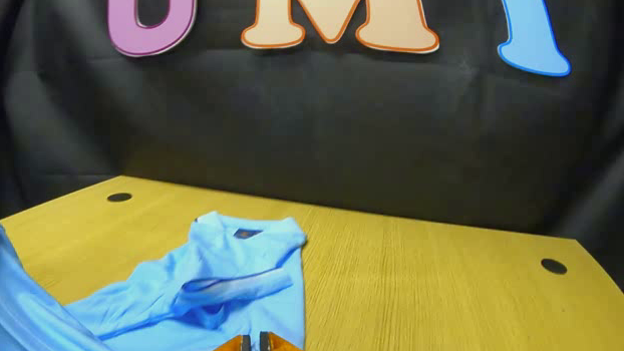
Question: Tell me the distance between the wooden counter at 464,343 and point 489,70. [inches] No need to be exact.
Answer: It comes to 20 inches.

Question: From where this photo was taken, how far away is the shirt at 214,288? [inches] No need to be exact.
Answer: Approximately 11 inches.

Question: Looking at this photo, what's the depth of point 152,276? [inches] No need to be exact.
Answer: About 13 inches.

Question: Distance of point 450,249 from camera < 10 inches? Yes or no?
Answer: No

